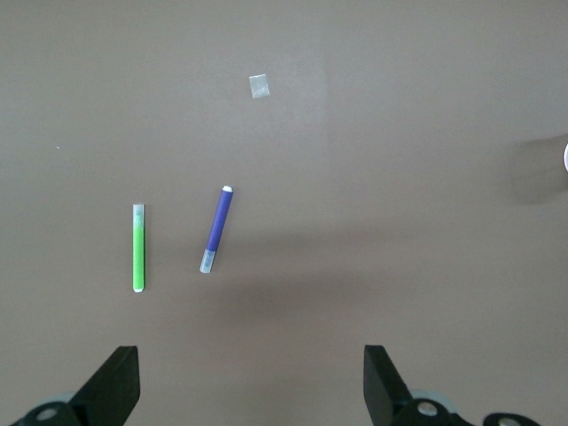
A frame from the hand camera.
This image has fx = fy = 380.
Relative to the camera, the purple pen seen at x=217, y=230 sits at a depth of 21.8in.
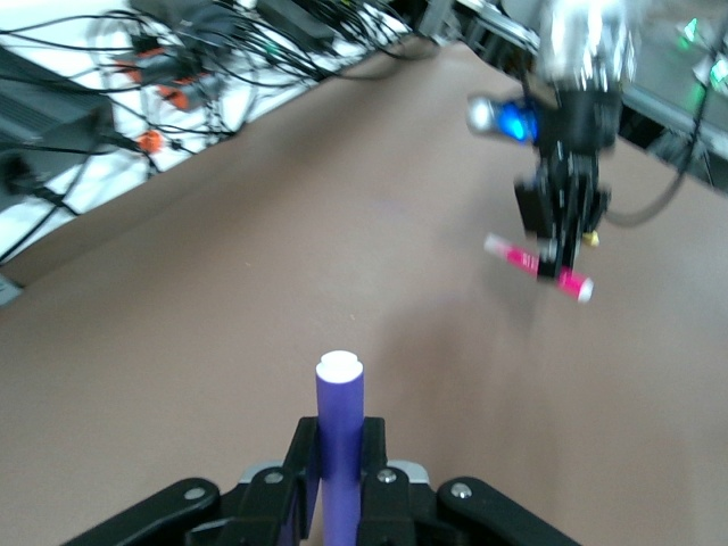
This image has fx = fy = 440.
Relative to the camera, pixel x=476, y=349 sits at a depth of 19.1in.
